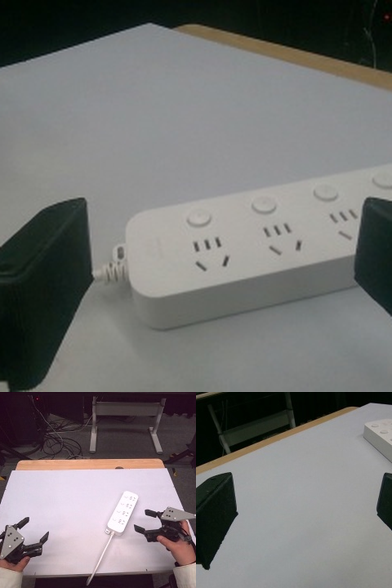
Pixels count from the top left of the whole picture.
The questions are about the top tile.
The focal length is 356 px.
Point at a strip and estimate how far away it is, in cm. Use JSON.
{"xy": [294, 241], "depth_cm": 19.9}
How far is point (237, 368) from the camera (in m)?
0.179
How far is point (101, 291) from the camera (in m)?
0.219
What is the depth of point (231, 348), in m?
0.186
